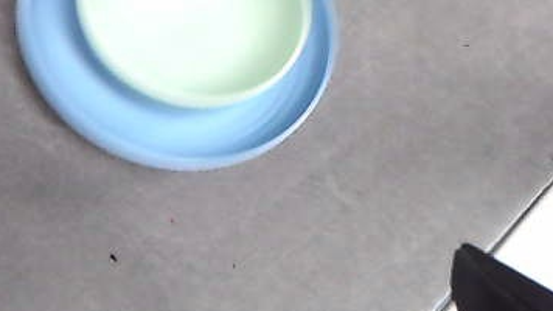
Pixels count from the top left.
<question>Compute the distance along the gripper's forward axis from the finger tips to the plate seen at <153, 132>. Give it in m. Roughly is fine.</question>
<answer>Counting only the direction the gripper points, the plate seen at <153, 132> is ahead of the jaw tips by 0.30 m.</answer>
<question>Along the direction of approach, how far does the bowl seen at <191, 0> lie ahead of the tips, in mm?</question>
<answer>The remaining forward travel before the fingers are even with the bowl seen at <191, 0> is 376 mm.</answer>
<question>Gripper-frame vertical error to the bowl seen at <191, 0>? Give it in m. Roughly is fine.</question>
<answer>The gripper's vertical error to the bowl seen at <191, 0>, expressed in its own frame, is 0.04 m down.</answer>
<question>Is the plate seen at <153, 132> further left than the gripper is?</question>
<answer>yes</answer>
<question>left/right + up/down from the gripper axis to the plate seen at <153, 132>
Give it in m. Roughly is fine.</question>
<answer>Aligning the claw with the plate seen at <153, 132> in the end effector's frame takes 0.03 m left and 0.10 m down.</answer>
